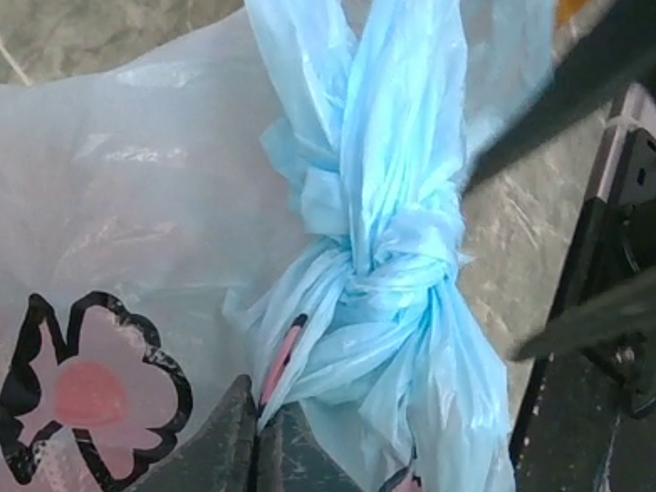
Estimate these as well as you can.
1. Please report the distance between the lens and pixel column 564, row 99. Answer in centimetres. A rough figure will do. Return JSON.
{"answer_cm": 19}
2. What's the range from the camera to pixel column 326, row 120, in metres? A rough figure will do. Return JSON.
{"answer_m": 0.14}
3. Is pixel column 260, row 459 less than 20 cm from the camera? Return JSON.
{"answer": true}
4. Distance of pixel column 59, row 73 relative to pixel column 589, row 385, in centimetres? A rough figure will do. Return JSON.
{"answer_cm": 35}
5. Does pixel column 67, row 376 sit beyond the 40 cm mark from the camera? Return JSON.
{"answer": false}
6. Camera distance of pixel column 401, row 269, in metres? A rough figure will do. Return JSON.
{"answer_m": 0.14}
